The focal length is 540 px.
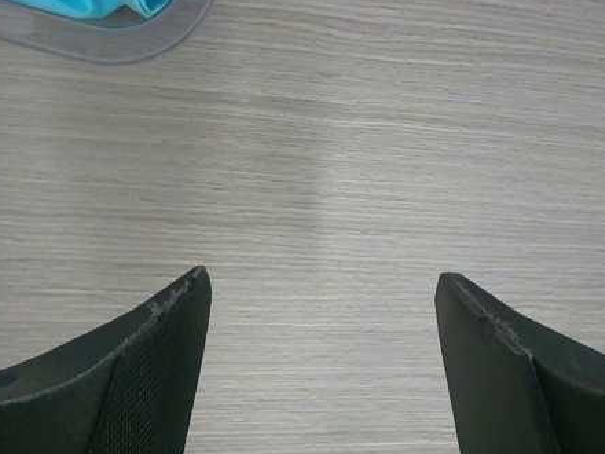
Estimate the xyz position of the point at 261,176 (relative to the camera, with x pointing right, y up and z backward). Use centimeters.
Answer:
(-2.2, 2.8, -29.8)

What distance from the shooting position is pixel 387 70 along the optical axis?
0.971 feet

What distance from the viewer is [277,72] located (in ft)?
0.952

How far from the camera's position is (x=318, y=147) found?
0.299m

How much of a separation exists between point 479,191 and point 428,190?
3.2 centimetres

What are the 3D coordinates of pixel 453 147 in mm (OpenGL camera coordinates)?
(87, 46, -307)

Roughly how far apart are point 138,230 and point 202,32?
0.110 metres

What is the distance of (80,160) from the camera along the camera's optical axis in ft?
0.941

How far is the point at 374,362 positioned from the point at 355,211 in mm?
93

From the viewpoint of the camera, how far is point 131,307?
302mm

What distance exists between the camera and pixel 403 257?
31.4 centimetres

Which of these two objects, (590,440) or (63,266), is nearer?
(590,440)

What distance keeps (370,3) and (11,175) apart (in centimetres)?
20.9

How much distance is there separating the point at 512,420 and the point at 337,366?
238mm

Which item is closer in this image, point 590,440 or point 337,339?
point 590,440

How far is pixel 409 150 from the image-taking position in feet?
0.999

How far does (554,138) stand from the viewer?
31.3 cm

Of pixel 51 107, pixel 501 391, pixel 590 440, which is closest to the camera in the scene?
pixel 590 440

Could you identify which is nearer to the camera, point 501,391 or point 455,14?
point 501,391

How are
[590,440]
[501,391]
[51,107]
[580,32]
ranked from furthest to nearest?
[580,32]
[51,107]
[501,391]
[590,440]

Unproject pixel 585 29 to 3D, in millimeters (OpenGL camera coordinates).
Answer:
(167, 117, -304)

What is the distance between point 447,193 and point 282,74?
11.6 cm

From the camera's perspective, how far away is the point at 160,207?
295 millimetres
